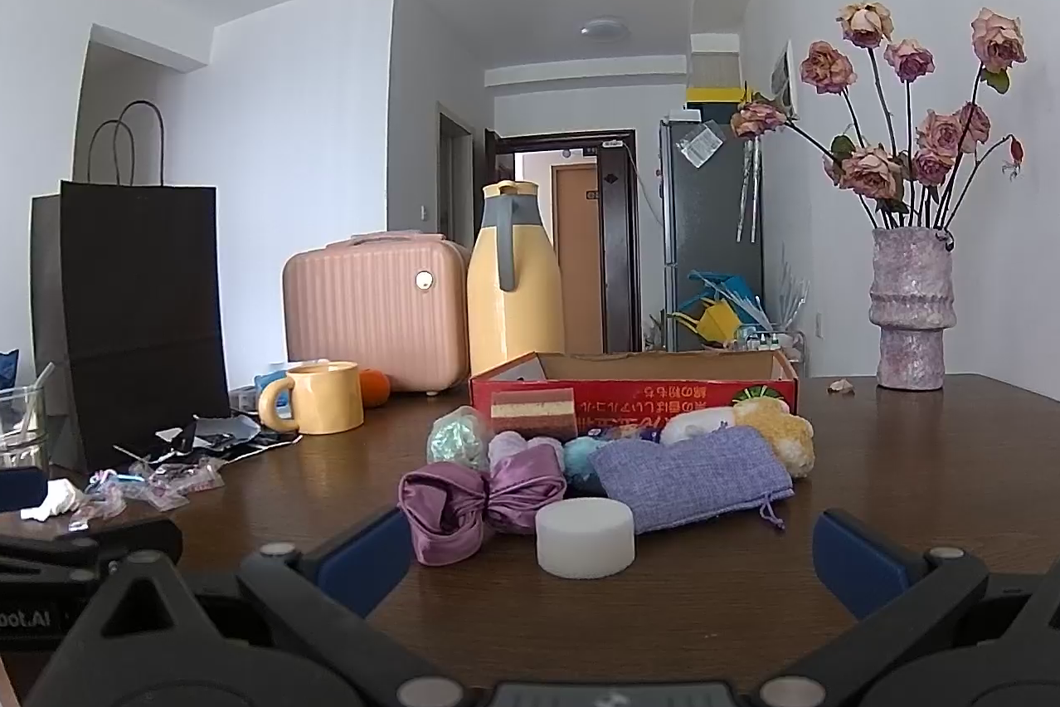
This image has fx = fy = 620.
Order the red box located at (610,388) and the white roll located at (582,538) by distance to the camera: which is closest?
the white roll
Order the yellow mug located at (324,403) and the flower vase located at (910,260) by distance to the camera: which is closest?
the yellow mug
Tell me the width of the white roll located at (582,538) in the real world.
5.6 centimetres
